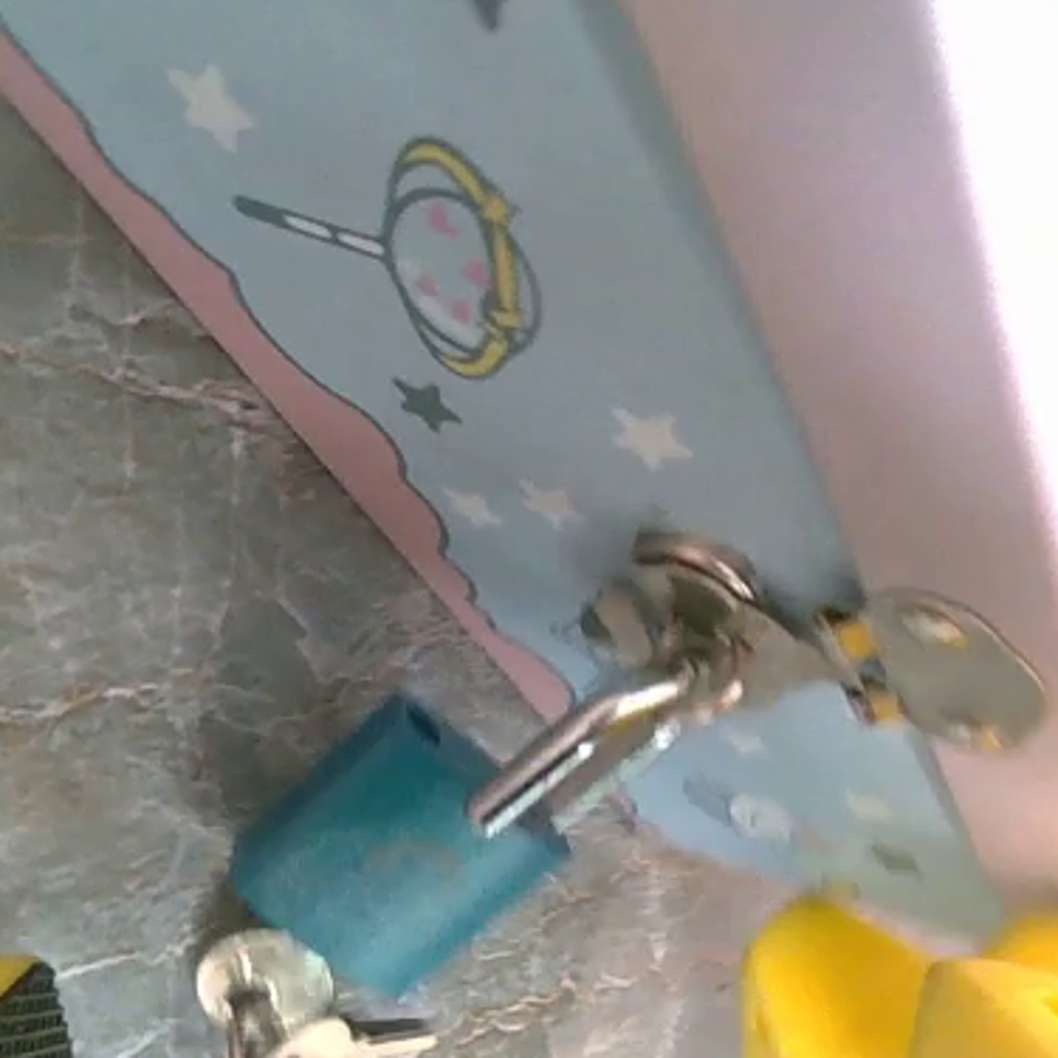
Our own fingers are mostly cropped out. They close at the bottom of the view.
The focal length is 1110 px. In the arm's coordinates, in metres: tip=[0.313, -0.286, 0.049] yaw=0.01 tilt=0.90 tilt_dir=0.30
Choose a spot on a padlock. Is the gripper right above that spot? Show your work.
Padlock: at (402, 873)
Where the gripper would land: (298, 925)
Gap right in the image ≈ 0.008 m
Gap up in the image ≈ 0.005 m
Image right, in the arm's axes = (cos(yaw), sin(yaw)) = (cos(0.01), sin(0.01)) = (1.000, 0.010)
Image up, in the arm's axes = (-sin(yaw), cos(yaw)) = (-0.010, 1.000)
Move = gap right × image right + gap up × image up = 0.008 × (1.000, 0.010) + 0.005 × (-0.010, 1.000) = (0.008, 0.005) m
Goal = tip + move = (0.313, -0.286) + (0.008, 0.005) = (0.321, -0.281) m
Distance to move = √(0.008² + 0.005²) = 0.009 m
Lined up (within 0.02 m)? 0.009 < 0.02, so yes
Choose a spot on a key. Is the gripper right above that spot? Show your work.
Key: at (306, 1034)
Where the gripper would land: (298, 925)
Gap right in the image ≈ 0.010 m
Gap up in the image ≈ -0.022 m
Image right, in the arm's axes = (cos(yaw), sin(yaw)) = (cos(0.01), sin(0.01)) = (1.000, 0.010)
Image up, in the arm's axes = (-sin(yaw), cos(yaw)) = (-0.010, 1.000)
Move = gap right × image right + gap up × image up = 0.010 × (1.000, 0.010) + (-0.022) × (-0.010, 1.000) = (0.010, -0.022) m
Goal = tip + move = (0.313, -0.286) + (0.010, -0.022) = (0.323, -0.308) m
Distance to move = √(0.010² + (-0.022)²) = 0.024 m
Lined up (within 0.02 m)? 0.024 ≥ 0.02, so no
